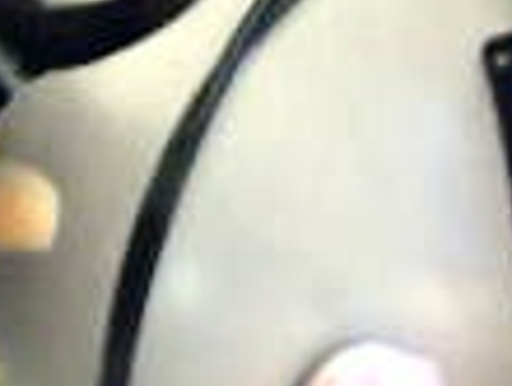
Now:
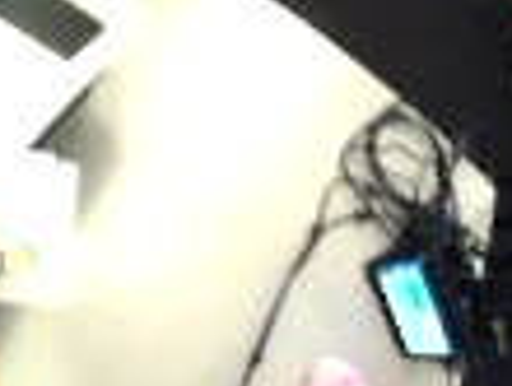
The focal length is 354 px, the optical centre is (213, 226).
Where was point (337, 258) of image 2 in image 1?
out of view
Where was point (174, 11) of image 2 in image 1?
out of view
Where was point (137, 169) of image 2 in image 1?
out of view
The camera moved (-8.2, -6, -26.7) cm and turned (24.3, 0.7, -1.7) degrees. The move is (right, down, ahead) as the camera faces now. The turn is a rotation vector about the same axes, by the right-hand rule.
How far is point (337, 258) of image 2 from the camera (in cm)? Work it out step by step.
Same point in image 1: out of view, so can't triangulate
Depth ≈ 37.5 cm
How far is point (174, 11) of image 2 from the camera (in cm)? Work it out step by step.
Same point in image 1: out of view, so can't triangulate
Depth ≈ 40.8 cm
